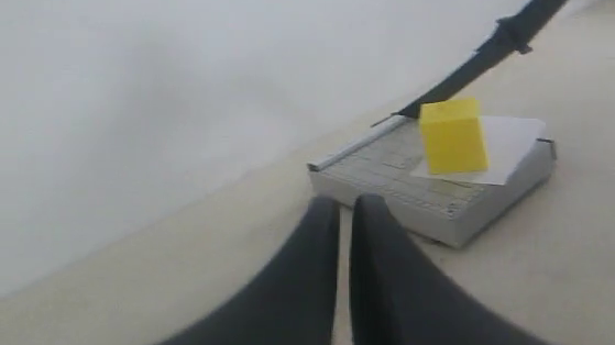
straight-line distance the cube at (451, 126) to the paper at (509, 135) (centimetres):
10.9
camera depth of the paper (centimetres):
62.3
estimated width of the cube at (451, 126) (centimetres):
6.1
